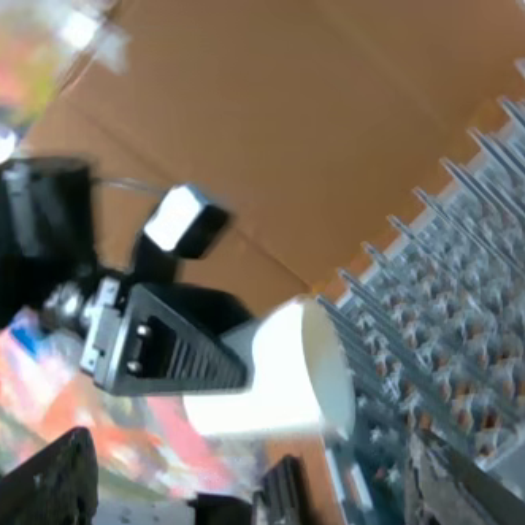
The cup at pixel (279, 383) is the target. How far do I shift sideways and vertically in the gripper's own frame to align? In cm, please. 1.8 cm right, 9.1 cm down
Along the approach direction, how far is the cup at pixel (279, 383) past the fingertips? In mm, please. 156 mm
